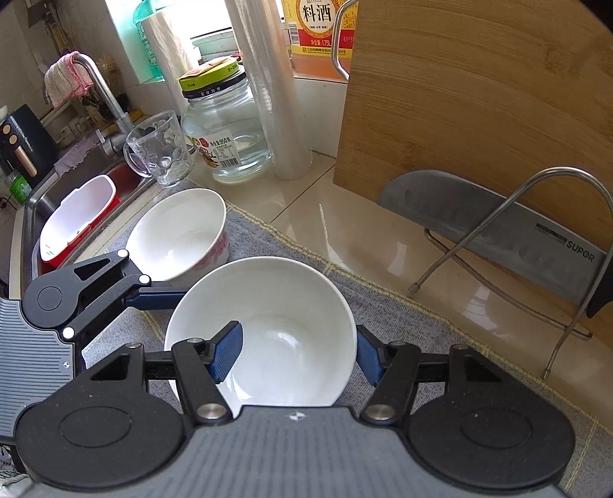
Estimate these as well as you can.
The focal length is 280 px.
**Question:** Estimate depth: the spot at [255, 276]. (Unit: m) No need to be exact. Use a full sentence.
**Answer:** The distance from the camera to the spot at [255, 276] is 0.16 meters.

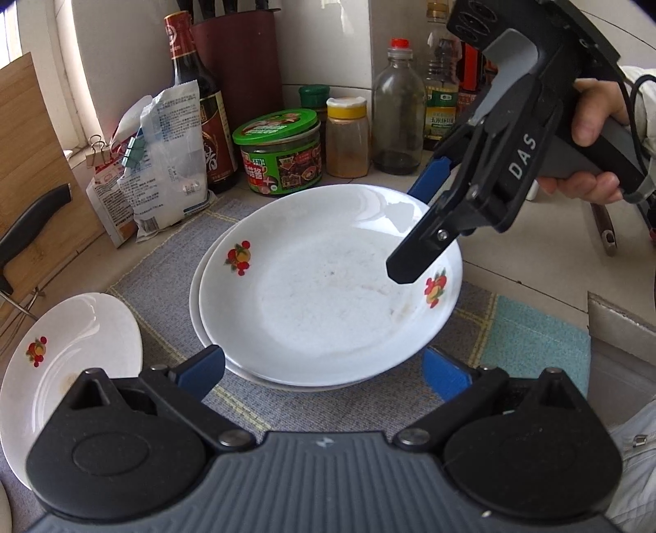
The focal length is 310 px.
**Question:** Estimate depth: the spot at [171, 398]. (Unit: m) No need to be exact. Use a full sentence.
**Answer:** The distance from the camera to the spot at [171, 398] is 0.07 meters.

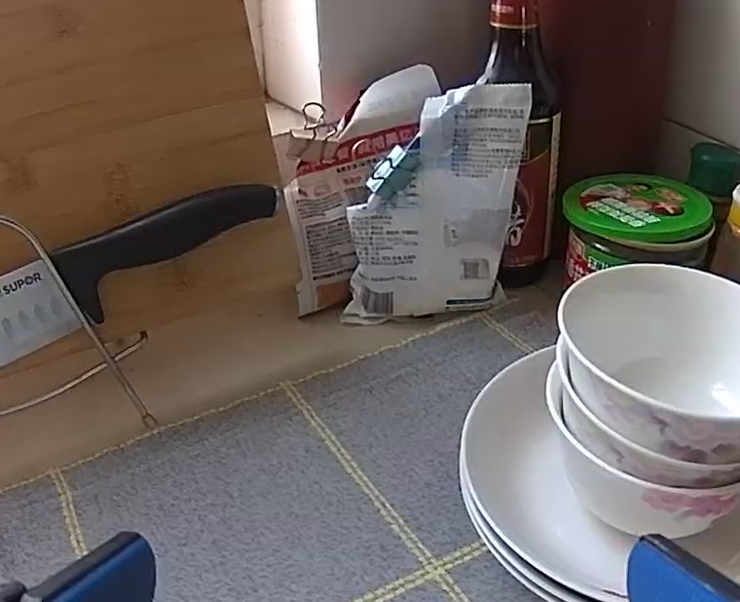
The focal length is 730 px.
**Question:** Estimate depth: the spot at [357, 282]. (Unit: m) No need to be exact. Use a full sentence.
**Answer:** The distance from the camera to the spot at [357, 282] is 0.48 meters.

